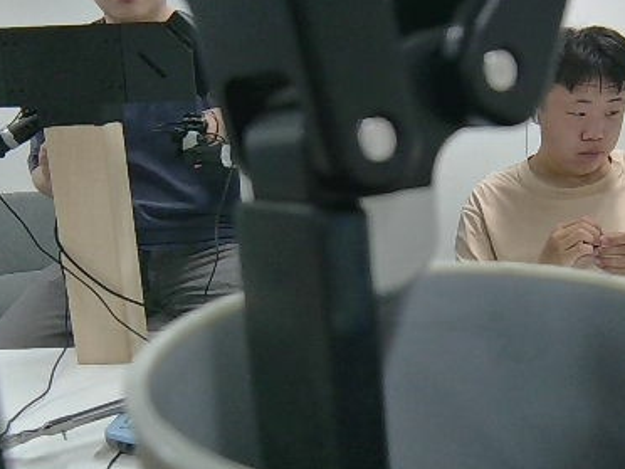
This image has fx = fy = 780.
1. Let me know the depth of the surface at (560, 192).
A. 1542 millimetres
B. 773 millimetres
A.
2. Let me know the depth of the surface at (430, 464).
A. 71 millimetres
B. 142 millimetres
B.
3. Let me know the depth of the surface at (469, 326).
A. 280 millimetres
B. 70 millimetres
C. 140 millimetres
C.
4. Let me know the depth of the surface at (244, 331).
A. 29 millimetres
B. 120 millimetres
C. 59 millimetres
B.
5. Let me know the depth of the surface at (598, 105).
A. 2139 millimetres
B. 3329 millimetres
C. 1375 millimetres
C.
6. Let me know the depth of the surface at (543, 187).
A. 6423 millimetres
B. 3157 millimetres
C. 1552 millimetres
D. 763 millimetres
C.
